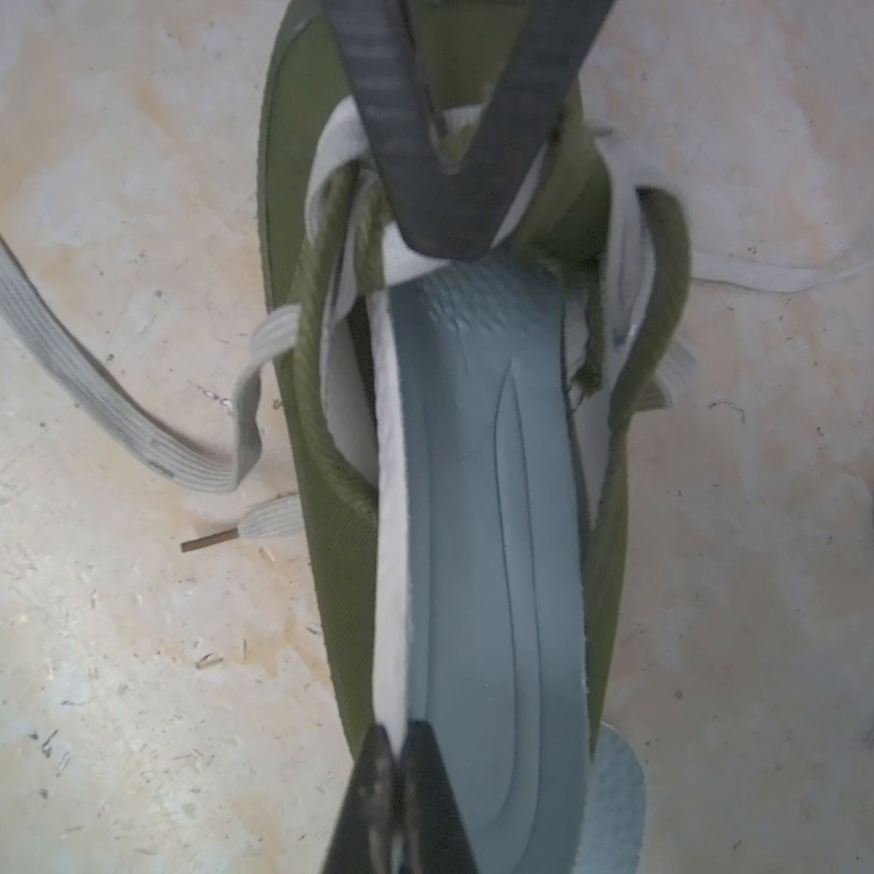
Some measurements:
Prompt: The grey-blue insole at (484,706) is to the right of the end effector, true? (Y/N)
Response: Y

Prompt: Depth to the grey-blue insole at (484,706), please. Use cm. Tell me briefly.
Response: About 11.2 cm.

